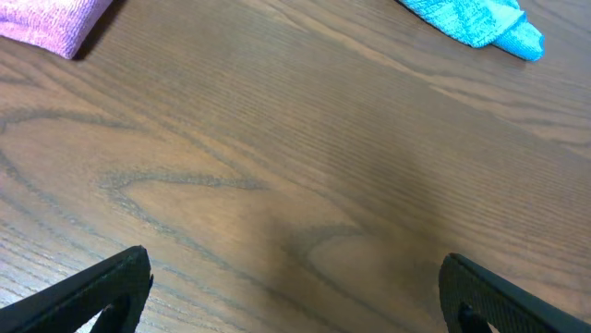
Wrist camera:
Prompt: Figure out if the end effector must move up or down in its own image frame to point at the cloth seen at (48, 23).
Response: up

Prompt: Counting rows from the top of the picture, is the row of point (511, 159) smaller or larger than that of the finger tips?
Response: smaller

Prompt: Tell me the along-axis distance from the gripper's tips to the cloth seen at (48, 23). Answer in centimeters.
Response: about 18.4 centimeters

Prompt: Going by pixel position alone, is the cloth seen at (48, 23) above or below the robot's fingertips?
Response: above

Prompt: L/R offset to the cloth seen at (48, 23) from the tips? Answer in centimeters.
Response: left: 19.2 centimeters

